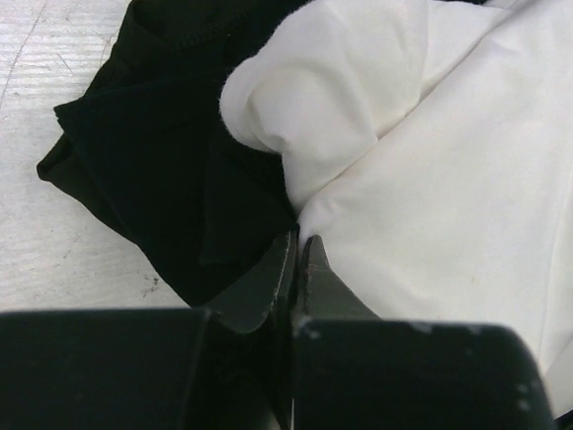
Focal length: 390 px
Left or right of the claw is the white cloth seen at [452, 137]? right
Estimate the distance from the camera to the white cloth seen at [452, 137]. 15.9 cm
